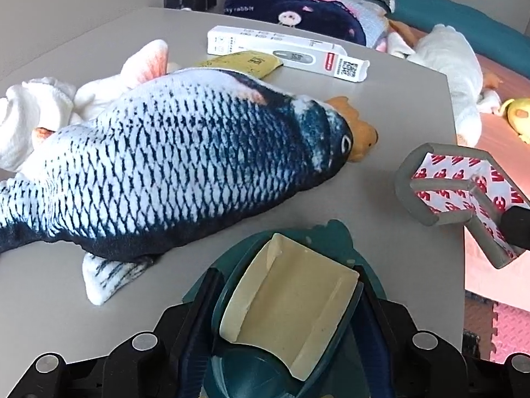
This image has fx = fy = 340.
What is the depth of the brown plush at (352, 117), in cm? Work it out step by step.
Real span ≈ 4.4 cm
Endpoints: (344, 96), (366, 154)
Span in the image = √((366 - 344)² + (154 - 96)²) = 62 px
Depth = focal length · real span / span in the image = 340 · 4.4 / 62 = 24.1 cm
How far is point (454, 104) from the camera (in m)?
0.778
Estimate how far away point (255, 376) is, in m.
0.092
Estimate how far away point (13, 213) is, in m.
0.130
